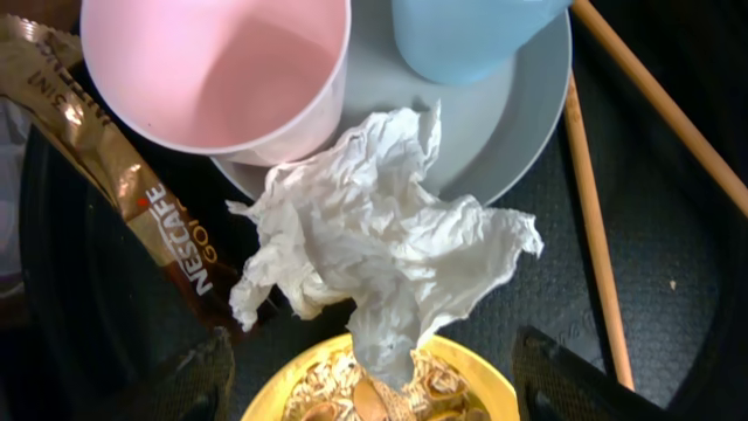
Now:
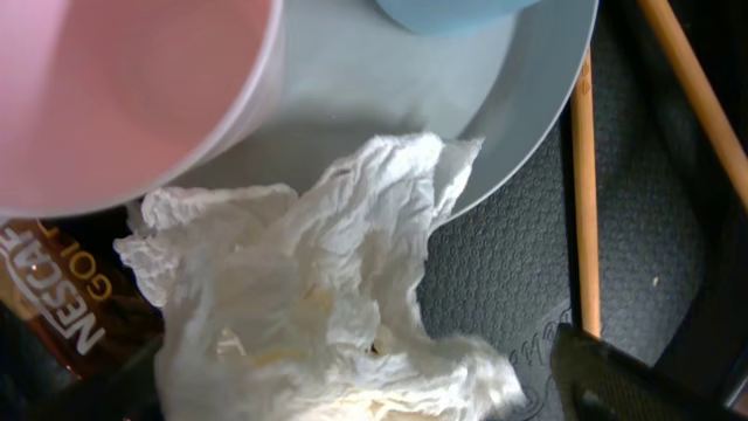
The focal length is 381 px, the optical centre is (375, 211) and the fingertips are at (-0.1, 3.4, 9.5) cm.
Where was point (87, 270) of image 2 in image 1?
[202, 240]
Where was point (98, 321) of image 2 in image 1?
[209, 276]
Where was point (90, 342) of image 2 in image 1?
[204, 289]
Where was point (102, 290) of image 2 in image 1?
[211, 256]
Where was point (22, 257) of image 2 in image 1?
[168, 221]
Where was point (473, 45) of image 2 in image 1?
[482, 94]
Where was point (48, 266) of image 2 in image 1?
[181, 229]
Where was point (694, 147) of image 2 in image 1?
[680, 160]
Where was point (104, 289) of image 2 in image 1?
[212, 256]
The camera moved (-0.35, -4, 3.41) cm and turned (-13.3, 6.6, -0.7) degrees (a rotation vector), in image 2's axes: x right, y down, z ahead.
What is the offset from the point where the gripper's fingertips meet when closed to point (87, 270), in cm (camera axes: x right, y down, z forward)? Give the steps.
Match in image 1: (202, 240)
Lens distortion: small
With the camera's turn undone = (202, 240) rotated by (13.3, -6.6, 0.7) degrees = (144, 147)
Parallax in y = 147 - 270 = -123 px
Pixels from centre = 147 - 211 = -64 px
Depth = (focal length * move down - pixels from centre * move ahead) / parallax = (381 * (-4) - (-64) * 3.41) / (-123) = (-1524 - (-218.24)) / (-123) = -1305.76 / (-123) = 10.6 cm
Right of the camera = (x - centre x) * depth / focal length = (87 - 375) * 10.6 / 381 = -8.0 cm
Down from the camera = (y - centre y) * depth / focal length = (270 - 211) * 10.6 / 381 = 1.6 cm
Offset = (right, down, depth) - fingertips = (-8.0, 1.6, 10.6) - (-0.1, 3.4, 9.5) = (-7.9, -1.8, 1.1) cm
Between the fingers? no
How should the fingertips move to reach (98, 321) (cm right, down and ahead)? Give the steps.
Match in image 1: (209, 276)
Lens distortion: small
With the camera's turn undone = (209, 276) rotated by (13.3, -6.6, 0.7) degrees = (156, 186)
Parallax in y = 186 - 321 = -135 px
Pixels from centre = 186 - 211 = -25 px
Depth = (focal length * move down - pixels from centre * move ahead) / parallax = (381 * (-4) - (-25) * 3.41) / (-135) = (-1524 - (-85.25)) / (-135) = -1438.75 / (-135) = 10.7 cm
Right of the camera = (x - centre x) * depth / focal length = (98 - 375) * 10.7 / 381 = -7.8 cm
Down from the camera = (y - centre y) * depth / focal length = (321 - 211) * 10.7 / 381 = 3.1 cm
Offset = (right, down, depth) - fingertips = (-7.8, 3.1, 10.7) - (-0.1, 3.4, 9.5) = (-7.7, -0.3, 1.2) cm
Between the fingers? no
